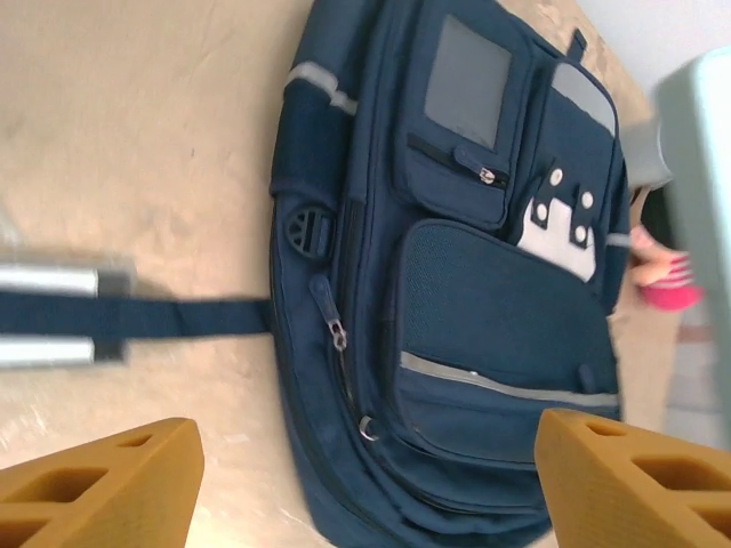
**Camera-to-spot at [56, 247] range?**
The spot at [56, 247] sits about 23.1 centimeters away.

**Camera-to-spot at [210, 468] range?**
The spot at [210, 468] sits about 27.3 centimeters away.

**Camera-to-spot at [407, 367] range?**
The spot at [407, 367] sits about 26.4 centimeters away.

**Camera-to-spot at [22, 33] range?**
The spot at [22, 33] sits about 22.5 centimeters away.

**Camera-to-spot at [190, 179] range?**
The spot at [190, 179] sits about 27.1 centimeters away.

**Camera-to-spot at [31, 194] range?**
The spot at [31, 194] sits about 22.6 centimeters away.

**Is the spot at [336, 332] less than 40 centimeters out from the lens?**
yep

**Compute the norm of the vector from the spot at [210, 468] to the spot at [336, 332].**
About 11.4 centimeters apart.

